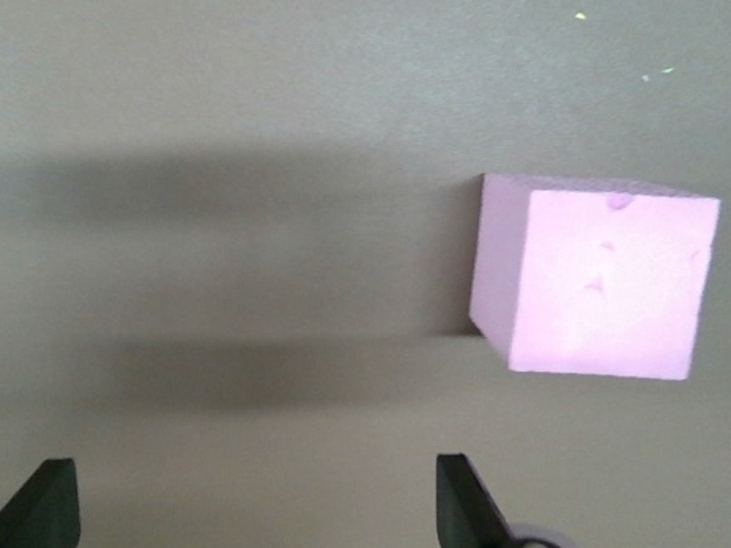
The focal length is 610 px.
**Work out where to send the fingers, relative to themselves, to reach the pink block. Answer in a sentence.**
From the current fingertip position, the pink block is reached by moving 0.108 metres right, 0.044 metres up and 0.042 metres forward.

